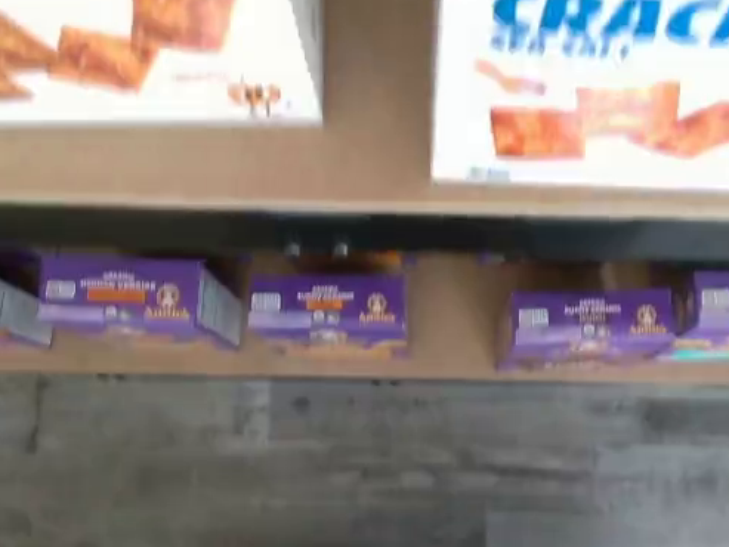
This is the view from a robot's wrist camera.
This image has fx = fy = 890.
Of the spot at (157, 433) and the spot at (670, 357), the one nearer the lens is the spot at (670, 357).
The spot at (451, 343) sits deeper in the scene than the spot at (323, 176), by 63cm.
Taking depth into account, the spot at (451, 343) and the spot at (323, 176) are 65cm apart.
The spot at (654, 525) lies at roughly 97cm from the camera.
